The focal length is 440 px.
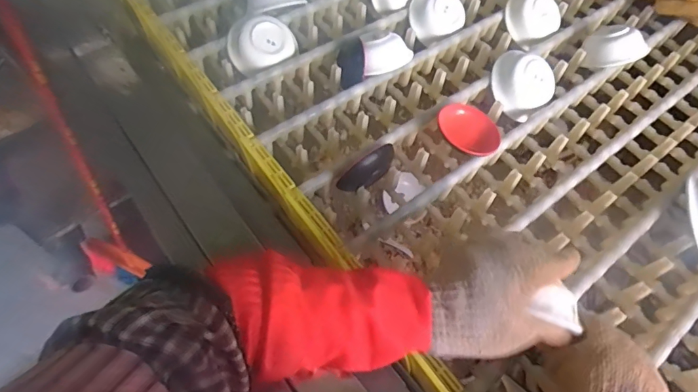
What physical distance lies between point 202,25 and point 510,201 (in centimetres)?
60.8

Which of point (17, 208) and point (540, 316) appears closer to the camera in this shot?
point (540, 316)

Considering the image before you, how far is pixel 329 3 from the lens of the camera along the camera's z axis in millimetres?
819

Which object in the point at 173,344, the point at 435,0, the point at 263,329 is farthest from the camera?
the point at 435,0

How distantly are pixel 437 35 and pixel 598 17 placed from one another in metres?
0.318

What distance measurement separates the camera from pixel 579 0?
0.848 m

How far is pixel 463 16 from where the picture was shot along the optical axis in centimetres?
79.5

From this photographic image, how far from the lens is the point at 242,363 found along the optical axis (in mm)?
319

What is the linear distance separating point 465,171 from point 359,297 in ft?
0.998

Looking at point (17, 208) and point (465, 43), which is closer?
point (465, 43)

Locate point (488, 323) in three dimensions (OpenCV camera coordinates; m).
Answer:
(0.121, 0.111, 0.383)

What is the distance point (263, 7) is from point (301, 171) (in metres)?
0.325

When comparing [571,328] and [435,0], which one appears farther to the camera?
[435,0]

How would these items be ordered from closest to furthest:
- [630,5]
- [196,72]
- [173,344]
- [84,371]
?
[84,371] < [173,344] < [196,72] < [630,5]

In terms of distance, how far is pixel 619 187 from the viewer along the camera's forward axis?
63.7 centimetres

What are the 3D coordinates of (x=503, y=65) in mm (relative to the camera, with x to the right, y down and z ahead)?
(250, -211, 700)

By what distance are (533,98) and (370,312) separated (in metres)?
0.489

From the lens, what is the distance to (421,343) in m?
0.388

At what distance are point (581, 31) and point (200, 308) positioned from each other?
2.768 feet

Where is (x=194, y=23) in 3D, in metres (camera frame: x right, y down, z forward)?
(-0.271, -0.304, 0.777)

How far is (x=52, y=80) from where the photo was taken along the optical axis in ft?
3.109

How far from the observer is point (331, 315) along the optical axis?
0.365 metres

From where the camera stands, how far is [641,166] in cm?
64.6
